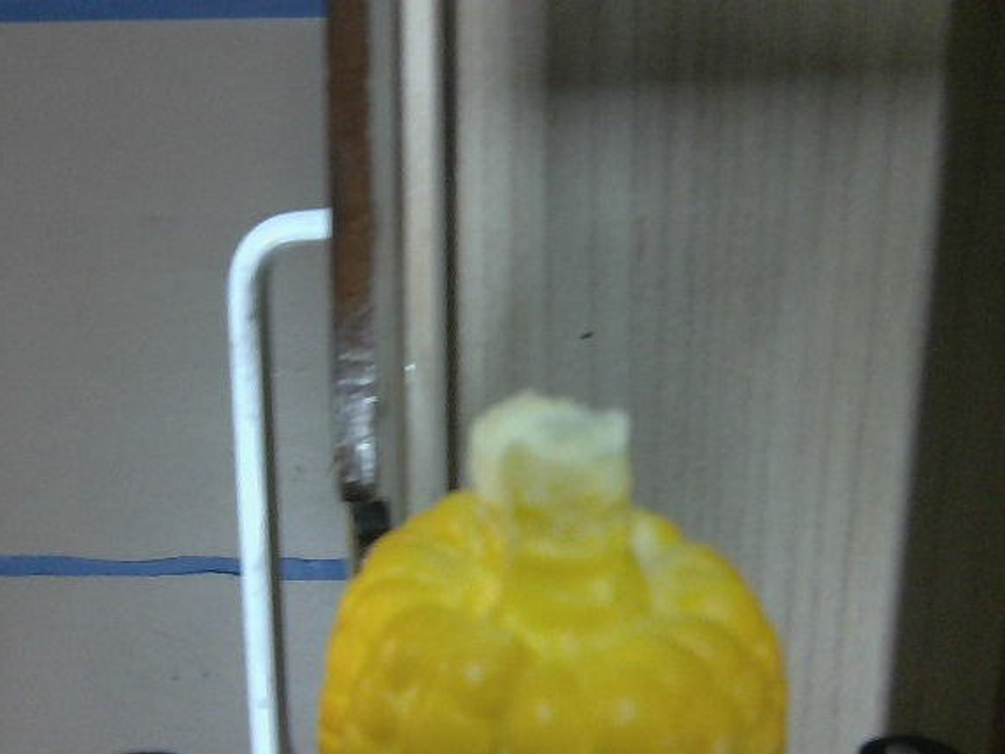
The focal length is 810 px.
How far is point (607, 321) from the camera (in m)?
0.235
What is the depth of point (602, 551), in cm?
11.3
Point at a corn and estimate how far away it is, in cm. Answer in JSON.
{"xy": [555, 667], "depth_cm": 10.2}
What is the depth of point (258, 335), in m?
0.210
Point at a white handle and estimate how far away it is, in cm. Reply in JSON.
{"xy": [262, 591], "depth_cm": 22.2}
